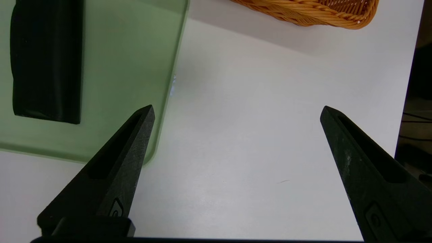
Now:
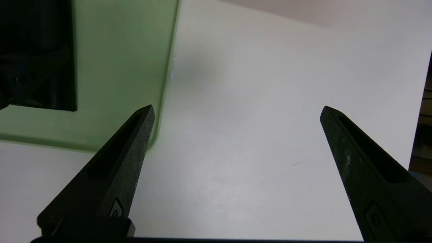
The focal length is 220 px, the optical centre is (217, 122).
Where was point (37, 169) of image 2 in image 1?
[36, 178]
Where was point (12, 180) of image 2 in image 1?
[11, 188]
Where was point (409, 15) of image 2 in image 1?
[389, 48]
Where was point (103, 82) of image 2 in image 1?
[107, 97]
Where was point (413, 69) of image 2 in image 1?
[392, 96]
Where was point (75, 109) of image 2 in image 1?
[78, 122]
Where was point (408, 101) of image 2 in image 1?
[388, 125]
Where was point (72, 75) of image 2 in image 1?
[78, 89]
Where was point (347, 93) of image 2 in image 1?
hidden
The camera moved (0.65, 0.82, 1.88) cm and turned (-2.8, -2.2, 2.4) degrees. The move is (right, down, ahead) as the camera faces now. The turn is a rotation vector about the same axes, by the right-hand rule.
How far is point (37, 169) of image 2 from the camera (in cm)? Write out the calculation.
In image 1: (36, 178)
Lens distortion: small
With the camera's turn undone = (36, 178) rotated by (2.8, 2.2, -2.4) degrees = (54, 172)
Parallax in x = 54 - 37 = 17 px
Pixels from centre = 54 - 217 = -163 px
Depth = (focal length · move right - pixels from centre · move ahead) / parallax = (220 · 0.65 - (-163) · 1.88) / 17 = (143 - (-306.44)) / 17 = 449.44 / 17 = 26.4 cm
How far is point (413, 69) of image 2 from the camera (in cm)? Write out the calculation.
In image 1: (392, 96)
Lens distortion: small
With the camera's turn undone = (392, 96) rotated by (2.8, 2.2, -2.4) degrees = (406, 76)
Parallax in x = 406 - 413 = -7 px, too small to triangulate
Depth ≈ 35.2 cm
